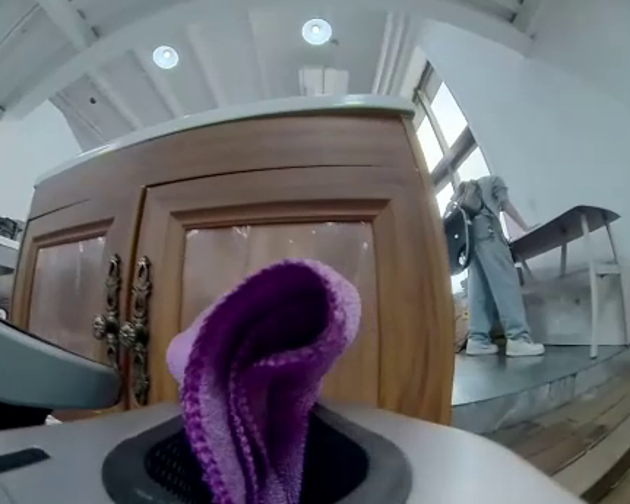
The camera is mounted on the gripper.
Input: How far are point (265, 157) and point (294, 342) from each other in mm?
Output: 185
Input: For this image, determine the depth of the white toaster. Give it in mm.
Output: not in frame
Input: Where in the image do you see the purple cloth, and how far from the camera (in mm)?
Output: (255, 418), 61 millimeters
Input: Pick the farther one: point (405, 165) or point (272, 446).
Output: point (405, 165)
